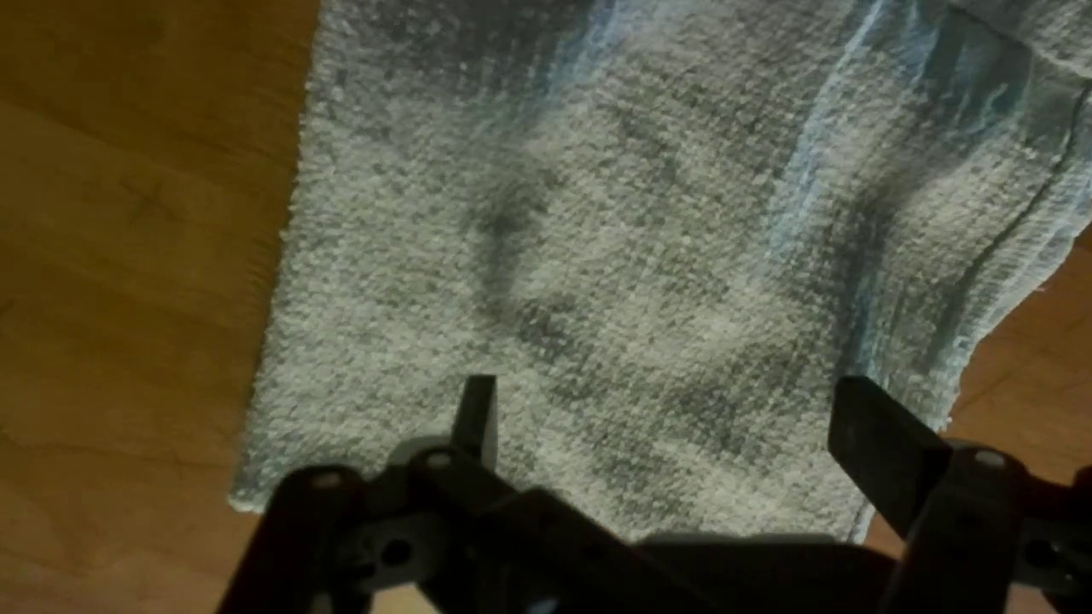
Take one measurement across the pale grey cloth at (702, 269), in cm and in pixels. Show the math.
Physical size ≈ 20.9 cm
Edge pixels: (281, 269), (1053, 269)
Size in the image = 1053 - 281 = 772 px
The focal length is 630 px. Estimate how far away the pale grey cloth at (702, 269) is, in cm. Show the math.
Distance = focal length · physical size / size in the image = 630 · 20.9 / 772 = 17.1 cm
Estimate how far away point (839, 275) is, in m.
0.169
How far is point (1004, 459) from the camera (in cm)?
11.5
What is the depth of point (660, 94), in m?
0.155
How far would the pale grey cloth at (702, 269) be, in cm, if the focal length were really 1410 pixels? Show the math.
Distance = focal length · physical size / size in the image = 1410 · 20.9 / 772 = 38.2 cm
